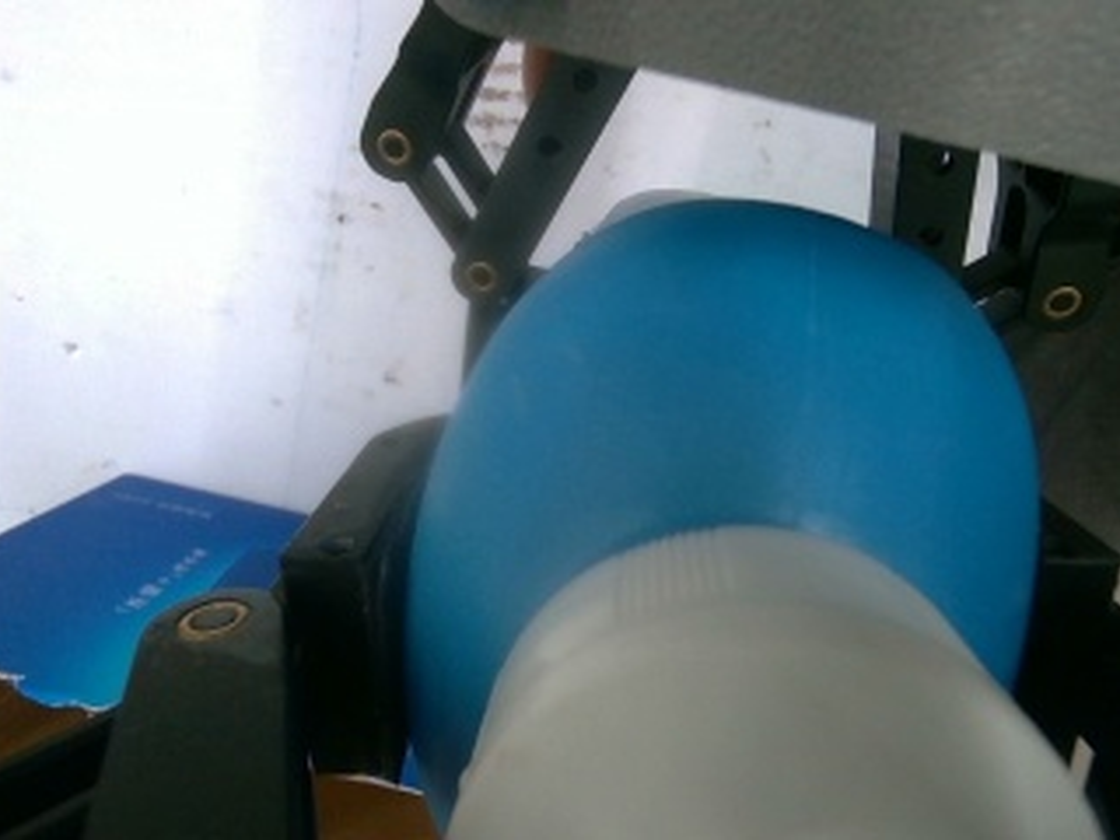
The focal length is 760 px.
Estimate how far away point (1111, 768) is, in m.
0.07
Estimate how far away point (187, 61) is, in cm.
32.9
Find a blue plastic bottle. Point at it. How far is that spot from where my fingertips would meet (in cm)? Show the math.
Where the fingertips would meet: pixel (650, 471), depth ≈ 11.4 cm
Blue plastic bottle: pixel (740, 376), depth ≈ 6.7 cm
Ahead = object depth - fingertip depth = 6.7 - 11.4 = -4.7 cm
Right of the fingertips ≈ 0.4 cm
Down from the fingertips ≈ -1.1 cm
Total distance = √(ahead² + right² + down²) = √((-4.7)² + 0.4² + (-1.1)²) = 4.8 cm
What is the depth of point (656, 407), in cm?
6.7
